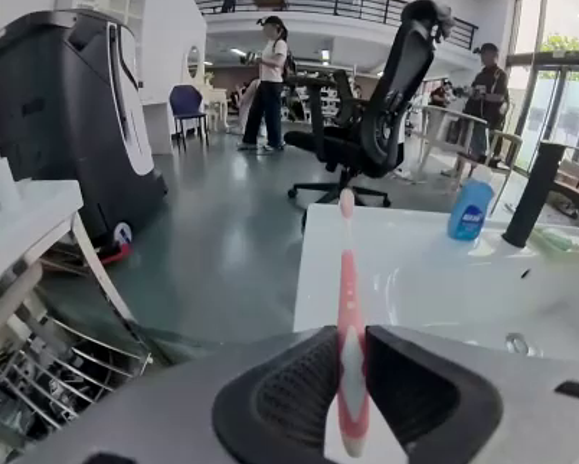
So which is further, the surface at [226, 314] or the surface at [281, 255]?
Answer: the surface at [281, 255]
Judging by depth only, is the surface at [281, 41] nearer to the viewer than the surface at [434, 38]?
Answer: no
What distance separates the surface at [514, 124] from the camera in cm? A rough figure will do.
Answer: 276 cm
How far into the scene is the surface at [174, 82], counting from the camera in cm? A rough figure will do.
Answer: 275 cm
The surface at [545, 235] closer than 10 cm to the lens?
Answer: no
